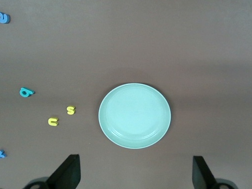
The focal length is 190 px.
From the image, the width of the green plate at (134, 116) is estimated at 20.0 cm.
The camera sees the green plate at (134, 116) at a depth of 55.4 cm.
